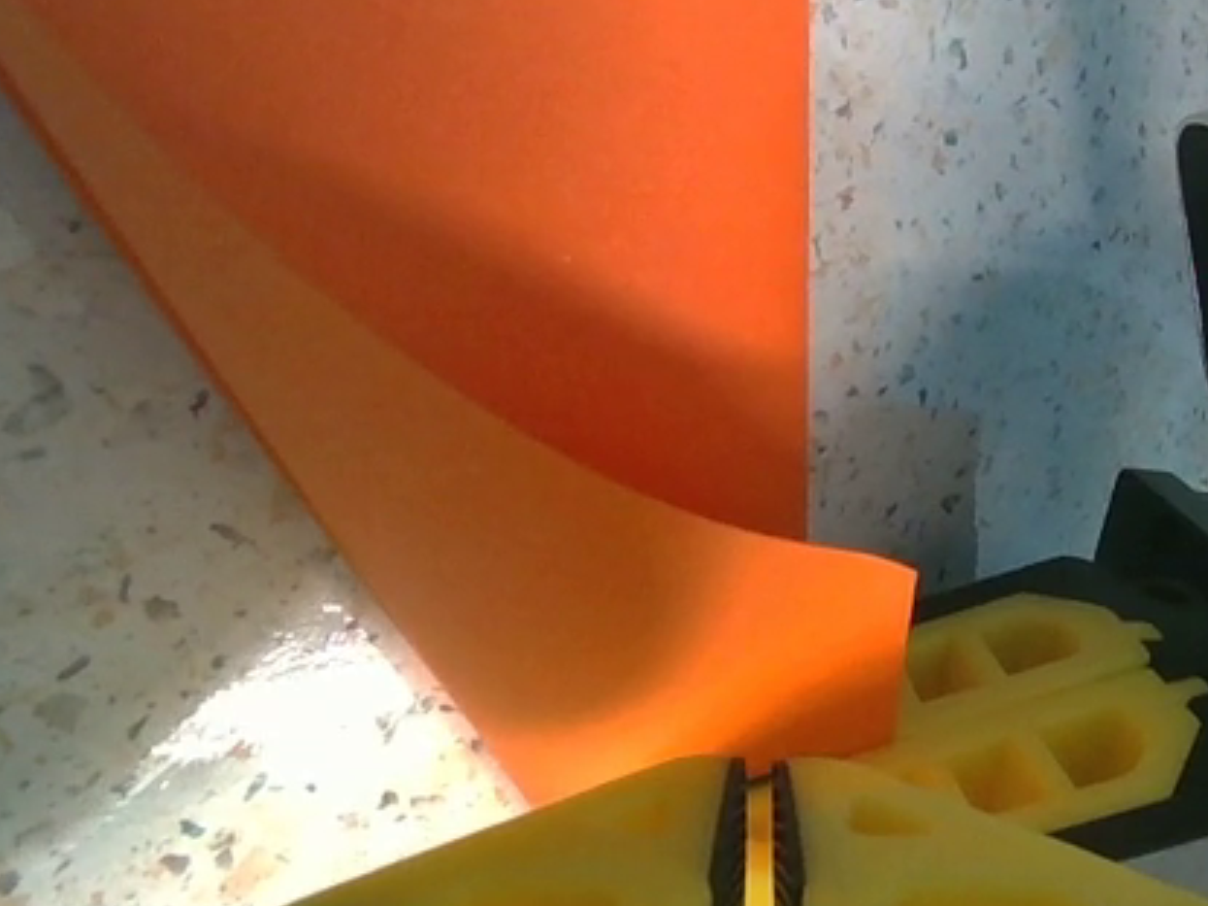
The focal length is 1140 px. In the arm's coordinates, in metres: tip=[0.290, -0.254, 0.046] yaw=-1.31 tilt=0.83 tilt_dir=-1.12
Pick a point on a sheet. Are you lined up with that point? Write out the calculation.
Sheet: pixel (542, 222)
Spot straight below the gripper: (593, 703)
Error right in the picture ≈ 0.004 m
Error up in the picture ≈ 0.045 m
Picture right, in the arm's axes = (cos(yaw), sin(yaw)) = (cos(-1.31), sin(-1.31)) = (0.258, -0.966)
Picture up, in the arm's axes = (-sin(yaw), cos(yaw)) = (0.966, 0.258)
Move = error right × picture right + error up × picture up = 0.004 × (0.258, -0.966) + 0.045 × (0.966, 0.258) = (0.045, 0.008) m
New position = tip + move = (0.290, -0.254) + (0.045, 0.008) = (0.335, -0.246) m
Length of the move = √(0.045² + 0.008²) = 0.046 m
Lined up (within 0.02 m)? 0.046 ≥ 0.02, so no
